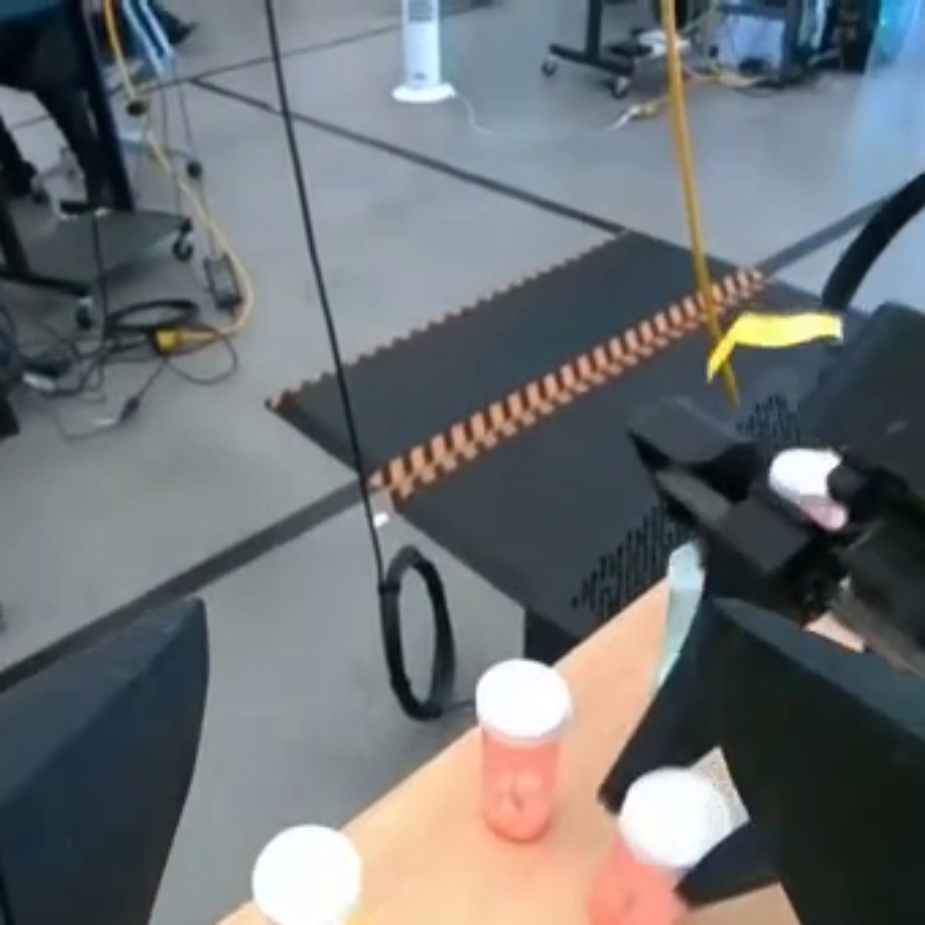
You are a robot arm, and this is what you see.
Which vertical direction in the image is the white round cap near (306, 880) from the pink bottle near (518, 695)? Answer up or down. down
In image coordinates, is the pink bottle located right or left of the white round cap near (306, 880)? right
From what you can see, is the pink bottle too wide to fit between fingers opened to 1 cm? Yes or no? yes
